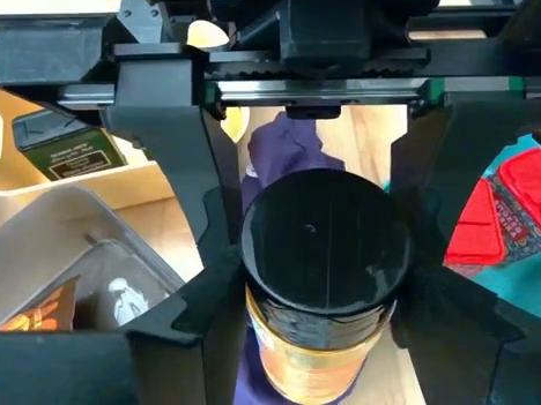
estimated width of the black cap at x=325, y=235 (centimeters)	4.1
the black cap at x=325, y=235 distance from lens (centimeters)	9.4
